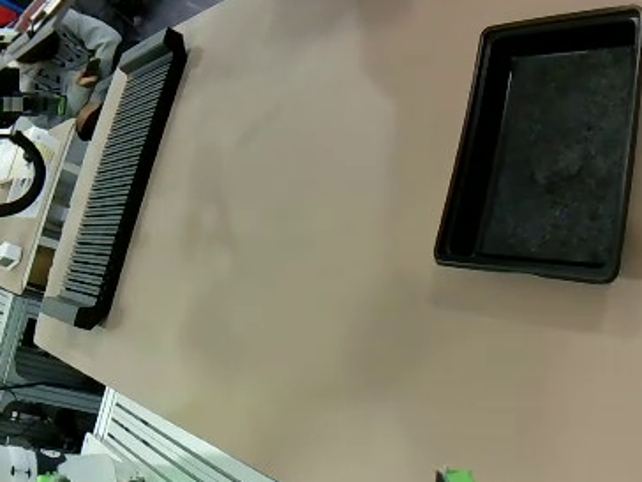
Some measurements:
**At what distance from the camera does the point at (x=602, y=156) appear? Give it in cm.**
38 centimeters

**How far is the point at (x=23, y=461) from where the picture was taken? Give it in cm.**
91 centimeters

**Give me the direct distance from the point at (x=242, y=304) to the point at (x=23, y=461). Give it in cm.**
57 centimeters

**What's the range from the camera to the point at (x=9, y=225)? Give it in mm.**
2076 millimeters

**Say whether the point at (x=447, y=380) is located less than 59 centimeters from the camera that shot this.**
yes

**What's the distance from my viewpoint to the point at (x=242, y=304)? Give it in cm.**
65 centimeters

